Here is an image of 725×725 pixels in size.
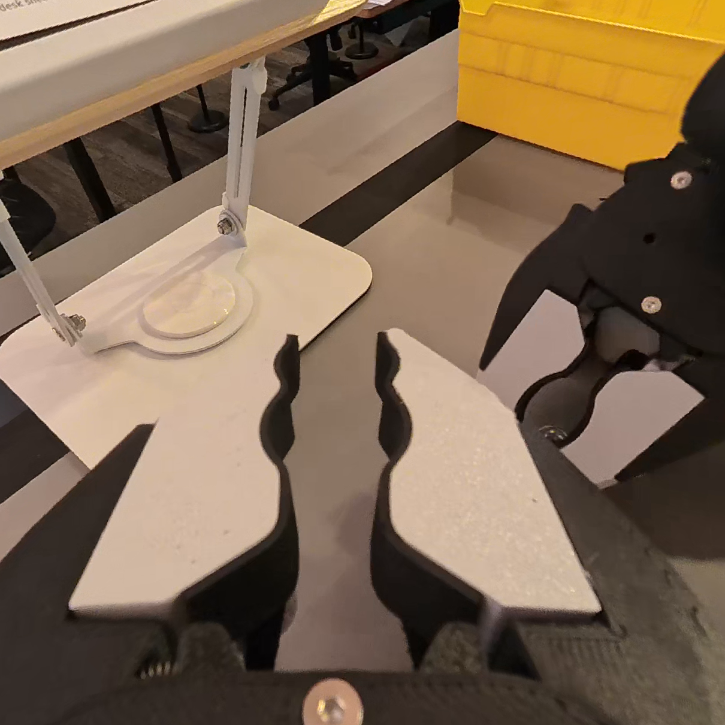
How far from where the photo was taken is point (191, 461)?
3.25 inches

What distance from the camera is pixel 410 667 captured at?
0.647ft

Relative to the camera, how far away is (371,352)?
1.007 feet

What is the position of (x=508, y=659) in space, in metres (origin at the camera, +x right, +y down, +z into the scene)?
(0.018, 0.038, 0.061)

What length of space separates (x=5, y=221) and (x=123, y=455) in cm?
17.3

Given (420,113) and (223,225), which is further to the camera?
(420,113)

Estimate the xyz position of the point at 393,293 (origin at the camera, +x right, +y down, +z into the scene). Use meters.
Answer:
(0.020, -0.048, 0.340)

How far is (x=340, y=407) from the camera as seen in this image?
0.916ft

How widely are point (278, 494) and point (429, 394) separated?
0.040m

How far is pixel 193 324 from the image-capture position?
307mm

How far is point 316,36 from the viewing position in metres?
2.276

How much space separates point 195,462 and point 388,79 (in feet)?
1.958

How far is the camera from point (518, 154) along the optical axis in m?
0.455

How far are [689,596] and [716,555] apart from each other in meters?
0.207

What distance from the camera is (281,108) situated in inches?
120.82

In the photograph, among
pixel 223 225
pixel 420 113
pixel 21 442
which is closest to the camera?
pixel 21 442

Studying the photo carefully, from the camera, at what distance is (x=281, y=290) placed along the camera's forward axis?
339 mm

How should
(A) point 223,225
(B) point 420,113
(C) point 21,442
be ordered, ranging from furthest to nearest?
(B) point 420,113, (A) point 223,225, (C) point 21,442

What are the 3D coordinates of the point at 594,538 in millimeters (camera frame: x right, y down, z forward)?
(34, 26, 72)

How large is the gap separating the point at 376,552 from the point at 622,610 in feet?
0.108

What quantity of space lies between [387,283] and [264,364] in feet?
0.812
